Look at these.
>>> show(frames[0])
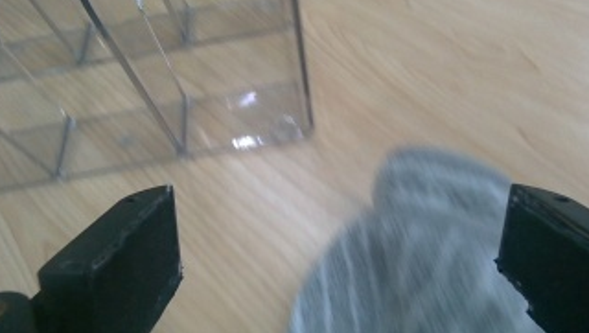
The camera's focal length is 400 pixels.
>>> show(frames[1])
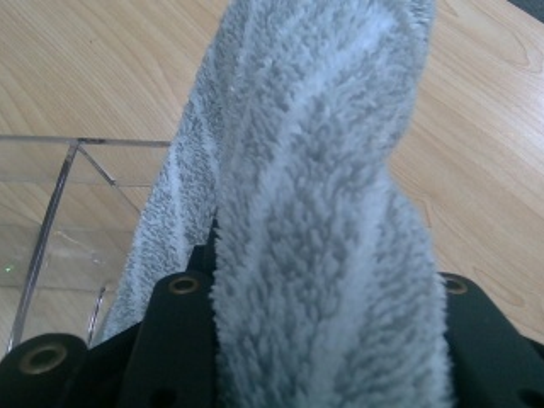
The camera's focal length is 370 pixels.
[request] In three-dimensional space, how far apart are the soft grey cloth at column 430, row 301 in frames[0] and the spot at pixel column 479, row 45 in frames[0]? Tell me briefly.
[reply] roughly 180 millimetres
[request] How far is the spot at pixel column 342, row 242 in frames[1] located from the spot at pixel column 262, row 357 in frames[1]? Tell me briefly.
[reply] It comes to 24 millimetres.
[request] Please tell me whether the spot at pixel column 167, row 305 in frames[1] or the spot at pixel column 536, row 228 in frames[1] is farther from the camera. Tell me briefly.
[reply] Farther: the spot at pixel column 536, row 228 in frames[1]
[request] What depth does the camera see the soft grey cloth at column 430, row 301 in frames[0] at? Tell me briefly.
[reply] That's 182 millimetres.
